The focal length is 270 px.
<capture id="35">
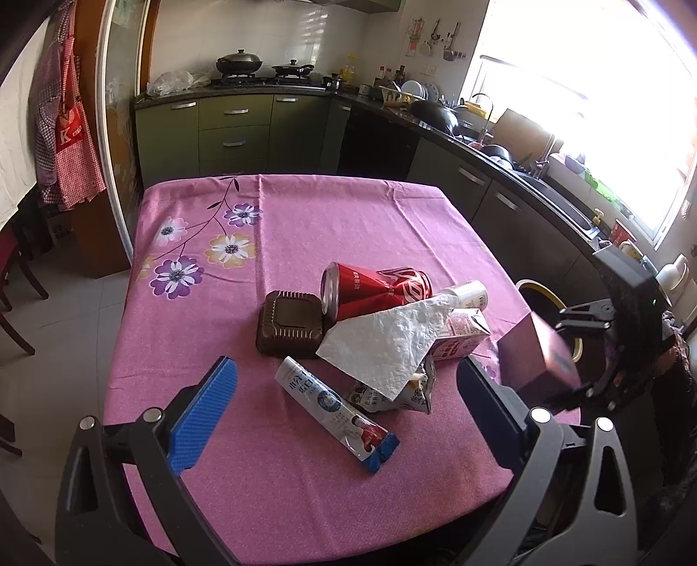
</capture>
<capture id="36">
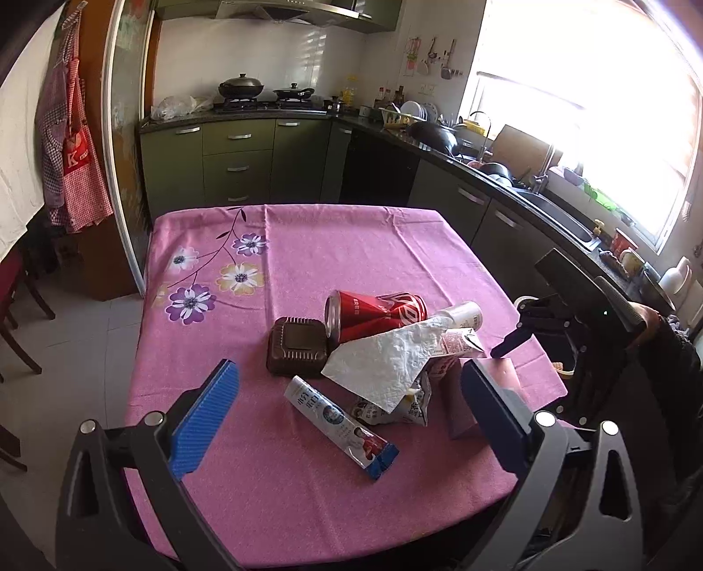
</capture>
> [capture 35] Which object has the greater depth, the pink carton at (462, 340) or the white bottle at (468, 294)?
The white bottle.
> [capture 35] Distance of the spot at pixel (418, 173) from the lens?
Roughly 1102 millimetres.
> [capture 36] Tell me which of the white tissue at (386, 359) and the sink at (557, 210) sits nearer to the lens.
The white tissue.
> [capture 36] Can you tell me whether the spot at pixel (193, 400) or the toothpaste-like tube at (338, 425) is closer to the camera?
The spot at pixel (193, 400).
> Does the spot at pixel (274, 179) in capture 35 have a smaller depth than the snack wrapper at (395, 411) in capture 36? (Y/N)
N.
